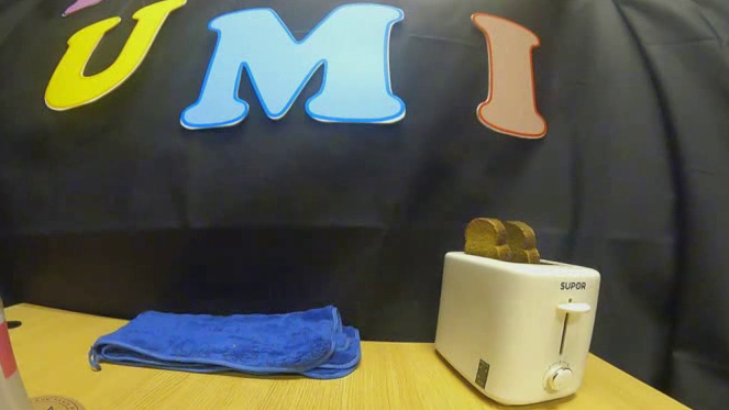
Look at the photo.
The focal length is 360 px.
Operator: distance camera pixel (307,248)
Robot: around 0.491m
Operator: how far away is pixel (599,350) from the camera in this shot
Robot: around 0.485m
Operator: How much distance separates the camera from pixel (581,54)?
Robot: around 0.601m
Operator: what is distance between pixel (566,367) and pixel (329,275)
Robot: around 0.342m
